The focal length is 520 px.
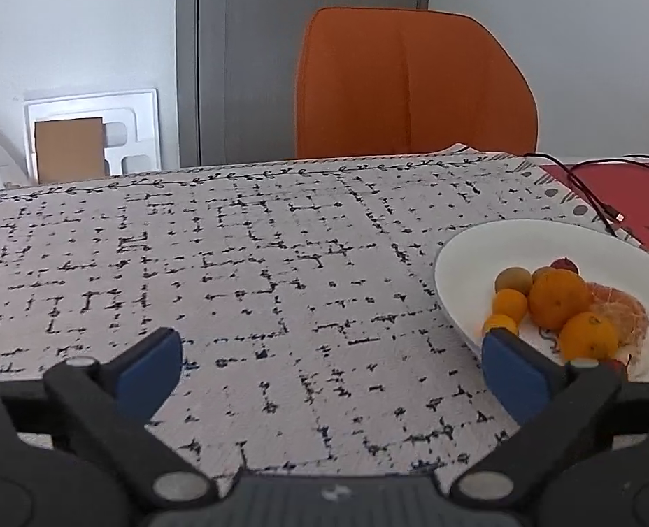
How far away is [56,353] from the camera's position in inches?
11.54

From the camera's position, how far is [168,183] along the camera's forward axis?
519 mm

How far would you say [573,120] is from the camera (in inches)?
45.77

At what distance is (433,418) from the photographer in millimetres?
280

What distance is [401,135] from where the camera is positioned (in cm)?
88.2

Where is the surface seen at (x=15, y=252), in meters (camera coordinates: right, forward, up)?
(-0.266, 0.392, 0.003)

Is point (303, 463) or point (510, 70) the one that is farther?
point (510, 70)

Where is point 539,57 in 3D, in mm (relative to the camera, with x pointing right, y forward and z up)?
(577, 1228, 541)

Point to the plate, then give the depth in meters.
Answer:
(549, 233), 0.402 meters

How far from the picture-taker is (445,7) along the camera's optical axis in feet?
5.273

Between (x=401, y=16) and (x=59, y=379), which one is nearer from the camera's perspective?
(x=59, y=379)

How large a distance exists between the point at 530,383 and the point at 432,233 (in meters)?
0.352

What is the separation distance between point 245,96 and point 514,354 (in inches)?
68.22

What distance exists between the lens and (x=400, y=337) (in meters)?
0.339

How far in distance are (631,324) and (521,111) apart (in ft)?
2.205

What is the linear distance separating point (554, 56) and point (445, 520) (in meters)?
1.372

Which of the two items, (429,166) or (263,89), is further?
(263,89)

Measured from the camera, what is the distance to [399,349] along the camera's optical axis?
1.079 feet

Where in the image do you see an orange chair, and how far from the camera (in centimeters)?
(409, 88), 87.9 centimeters
